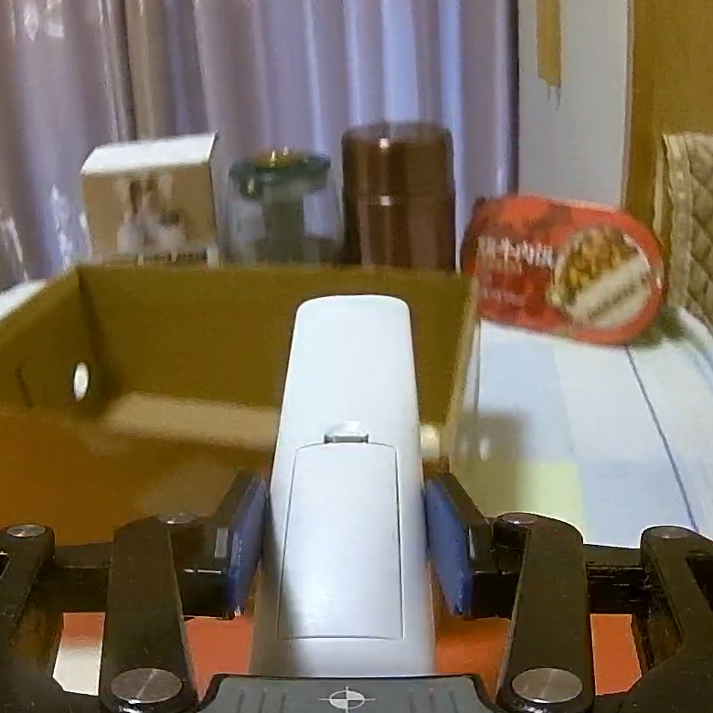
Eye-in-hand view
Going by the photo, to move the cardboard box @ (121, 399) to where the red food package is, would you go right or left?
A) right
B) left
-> A) right
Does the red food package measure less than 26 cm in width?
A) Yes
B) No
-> A) Yes
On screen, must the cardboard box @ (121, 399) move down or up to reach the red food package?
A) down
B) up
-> B) up
